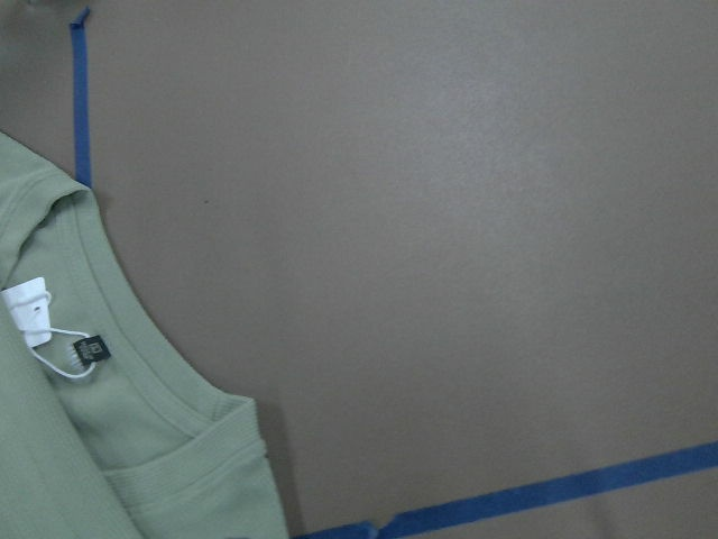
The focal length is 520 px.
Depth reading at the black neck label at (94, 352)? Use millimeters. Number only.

274

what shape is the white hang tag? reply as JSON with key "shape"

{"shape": "rectangular"}

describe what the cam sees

A light green garment with a white hang tag and a small black label lies at the left on a plain brownish surface marked with strips of blue tape.

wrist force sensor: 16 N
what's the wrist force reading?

16 N

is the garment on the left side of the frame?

Yes, on the left.

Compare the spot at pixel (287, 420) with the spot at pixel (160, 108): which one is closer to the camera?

spot at pixel (287, 420)

